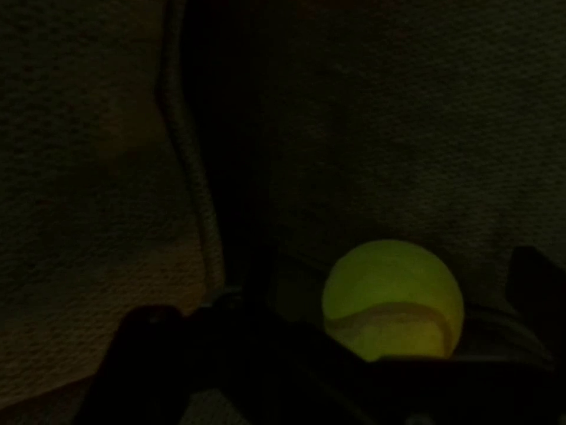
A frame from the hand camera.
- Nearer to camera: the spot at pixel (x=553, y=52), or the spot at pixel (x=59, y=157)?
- the spot at pixel (x=59, y=157)
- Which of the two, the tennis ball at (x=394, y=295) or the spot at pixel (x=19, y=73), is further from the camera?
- the tennis ball at (x=394, y=295)
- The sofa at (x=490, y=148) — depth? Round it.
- 0.17 m
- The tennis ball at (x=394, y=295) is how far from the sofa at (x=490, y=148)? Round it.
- 0.07 m
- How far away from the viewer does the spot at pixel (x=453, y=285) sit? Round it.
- 0.18 m
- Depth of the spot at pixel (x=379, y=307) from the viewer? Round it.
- 0.17 m
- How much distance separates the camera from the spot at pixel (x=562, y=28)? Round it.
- 0.15 m
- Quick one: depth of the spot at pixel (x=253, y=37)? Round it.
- 0.21 m
